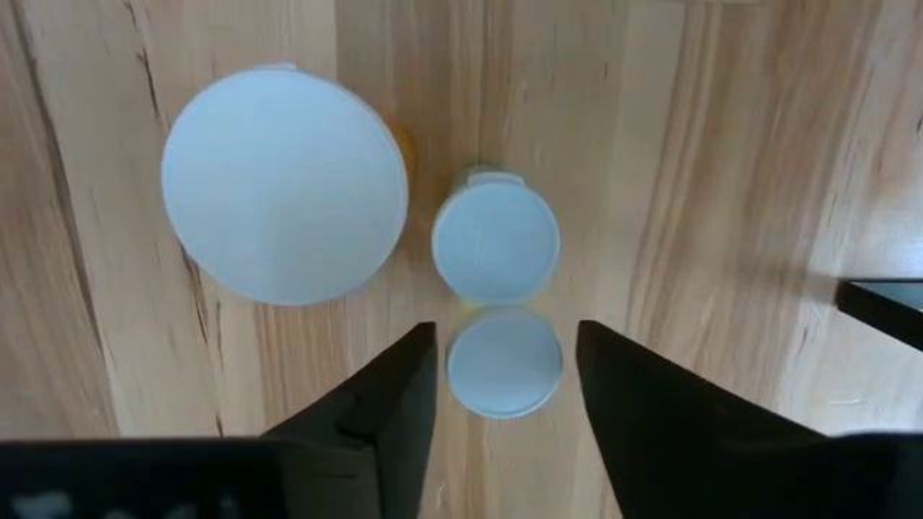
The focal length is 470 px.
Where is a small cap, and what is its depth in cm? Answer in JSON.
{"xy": [505, 368], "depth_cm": 10.4}
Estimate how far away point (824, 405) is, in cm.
18.3
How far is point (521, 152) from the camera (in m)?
0.151
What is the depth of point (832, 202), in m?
0.160
